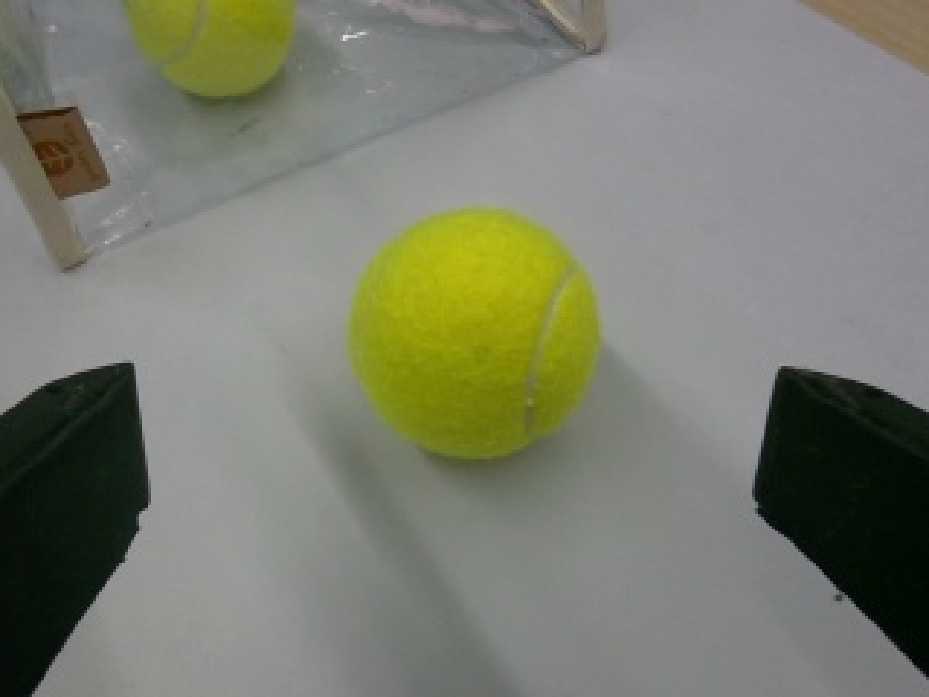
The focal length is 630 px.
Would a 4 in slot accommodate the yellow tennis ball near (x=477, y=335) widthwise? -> Yes.
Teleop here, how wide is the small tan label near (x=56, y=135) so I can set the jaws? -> That'd be about 1.8 cm.
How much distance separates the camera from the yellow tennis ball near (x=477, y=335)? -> 14.0 cm from the camera.
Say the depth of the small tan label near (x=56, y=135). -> About 19.3 cm from the camera.
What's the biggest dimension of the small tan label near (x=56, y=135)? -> Around 2.8 cm, longest side.
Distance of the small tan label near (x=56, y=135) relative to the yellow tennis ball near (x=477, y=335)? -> It's about 14.7 cm.
